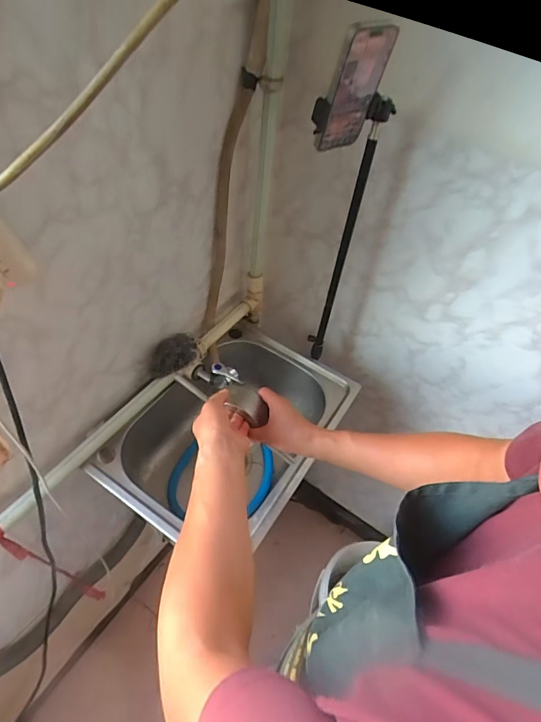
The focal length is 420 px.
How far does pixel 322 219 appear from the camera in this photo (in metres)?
0.821

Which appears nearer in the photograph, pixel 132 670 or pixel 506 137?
pixel 506 137

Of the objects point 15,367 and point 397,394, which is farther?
point 397,394

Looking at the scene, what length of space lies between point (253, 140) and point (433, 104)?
0.935ft

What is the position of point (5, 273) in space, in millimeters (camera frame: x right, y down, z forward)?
(-265, -87, 419)

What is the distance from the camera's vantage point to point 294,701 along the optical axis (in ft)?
0.792

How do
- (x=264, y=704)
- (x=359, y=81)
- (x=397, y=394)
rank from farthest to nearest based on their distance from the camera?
1. (x=397, y=394)
2. (x=359, y=81)
3. (x=264, y=704)

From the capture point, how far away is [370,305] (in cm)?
89.1

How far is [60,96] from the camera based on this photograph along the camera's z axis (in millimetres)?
423

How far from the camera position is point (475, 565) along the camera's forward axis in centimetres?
31.3

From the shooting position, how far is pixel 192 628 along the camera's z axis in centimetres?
33.4

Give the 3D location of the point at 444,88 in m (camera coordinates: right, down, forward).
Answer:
(0.243, -0.381, 0.585)

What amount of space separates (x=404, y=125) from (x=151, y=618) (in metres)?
1.396

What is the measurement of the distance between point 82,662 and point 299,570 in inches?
26.53

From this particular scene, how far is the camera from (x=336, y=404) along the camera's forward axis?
2.852 feet

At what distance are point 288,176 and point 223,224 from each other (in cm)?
17.6

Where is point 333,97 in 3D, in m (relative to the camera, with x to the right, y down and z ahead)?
(0.076, -0.316, 0.502)

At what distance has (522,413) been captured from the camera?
2.823ft

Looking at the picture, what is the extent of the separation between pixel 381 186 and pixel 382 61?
0.228 m

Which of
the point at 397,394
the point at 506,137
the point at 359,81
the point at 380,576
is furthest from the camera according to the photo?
the point at 397,394

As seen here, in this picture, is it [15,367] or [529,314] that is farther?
[529,314]

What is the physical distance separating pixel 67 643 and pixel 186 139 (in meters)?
1.328

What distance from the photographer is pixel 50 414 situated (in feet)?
2.120
